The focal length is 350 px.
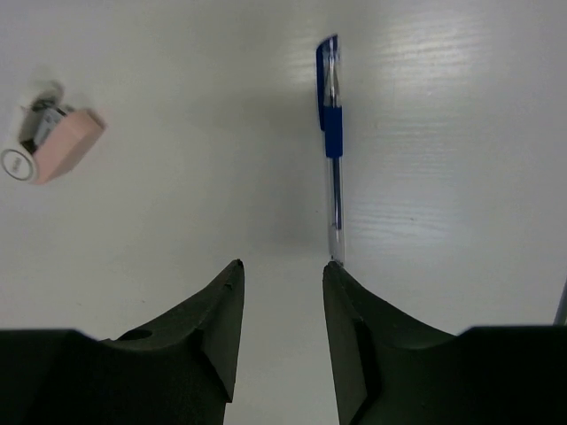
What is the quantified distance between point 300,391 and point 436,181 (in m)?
0.22

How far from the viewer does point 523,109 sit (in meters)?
0.19

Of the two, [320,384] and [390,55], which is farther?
[320,384]

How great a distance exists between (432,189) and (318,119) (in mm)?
83

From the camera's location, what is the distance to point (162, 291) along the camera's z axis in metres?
0.28

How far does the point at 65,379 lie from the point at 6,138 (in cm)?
24.6

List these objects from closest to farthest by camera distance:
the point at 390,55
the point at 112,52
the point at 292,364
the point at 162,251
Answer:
the point at 390,55
the point at 112,52
the point at 162,251
the point at 292,364

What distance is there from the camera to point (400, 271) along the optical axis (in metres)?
0.24

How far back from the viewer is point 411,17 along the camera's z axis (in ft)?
0.58

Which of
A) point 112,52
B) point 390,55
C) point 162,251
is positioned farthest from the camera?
point 162,251

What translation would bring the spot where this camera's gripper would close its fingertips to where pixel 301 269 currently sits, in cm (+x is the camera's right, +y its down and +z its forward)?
(1.1, 1.7, 10.5)

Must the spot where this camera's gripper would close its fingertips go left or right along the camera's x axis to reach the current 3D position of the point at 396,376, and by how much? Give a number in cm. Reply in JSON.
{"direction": "right", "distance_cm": 1.9}

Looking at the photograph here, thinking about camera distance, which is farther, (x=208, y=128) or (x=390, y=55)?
(x=208, y=128)

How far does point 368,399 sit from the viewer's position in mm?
68

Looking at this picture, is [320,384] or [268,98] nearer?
[268,98]

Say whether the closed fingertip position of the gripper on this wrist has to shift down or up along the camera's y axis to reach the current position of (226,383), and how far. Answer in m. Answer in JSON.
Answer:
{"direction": "down", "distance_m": 0.026}

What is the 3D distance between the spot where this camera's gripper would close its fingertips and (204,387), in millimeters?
78

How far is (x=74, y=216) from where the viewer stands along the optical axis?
264 millimetres

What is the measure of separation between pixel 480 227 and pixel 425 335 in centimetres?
17.6

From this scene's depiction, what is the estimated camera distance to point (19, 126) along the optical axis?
0.687ft

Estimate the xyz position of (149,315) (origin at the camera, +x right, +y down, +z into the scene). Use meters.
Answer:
(-0.121, 0.085, 0.298)

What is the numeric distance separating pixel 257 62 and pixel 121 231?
0.16 meters

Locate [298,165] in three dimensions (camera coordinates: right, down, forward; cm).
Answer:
(0.5, -3.3, 22.0)

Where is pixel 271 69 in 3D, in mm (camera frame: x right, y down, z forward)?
(-11, -84, 198)

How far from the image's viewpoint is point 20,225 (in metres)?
0.28

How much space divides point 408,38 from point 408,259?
137 mm

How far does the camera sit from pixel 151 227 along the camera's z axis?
0.26 meters
